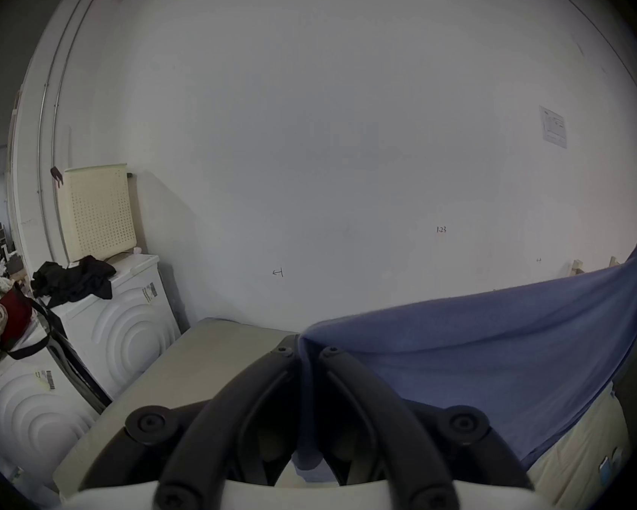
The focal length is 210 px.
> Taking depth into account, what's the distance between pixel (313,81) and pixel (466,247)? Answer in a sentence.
That's roughly 0.850 meters.
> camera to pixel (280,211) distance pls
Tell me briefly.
Maybe 0.791 meters.
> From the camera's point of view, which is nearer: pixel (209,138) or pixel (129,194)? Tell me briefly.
Pixel (209,138).
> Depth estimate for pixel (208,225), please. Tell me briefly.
About 0.862 meters.
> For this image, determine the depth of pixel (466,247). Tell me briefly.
Approximately 0.722 meters.
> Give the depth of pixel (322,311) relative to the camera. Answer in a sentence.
It's 0.913 meters away.
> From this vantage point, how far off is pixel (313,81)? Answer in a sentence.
I'd say 0.599 meters.
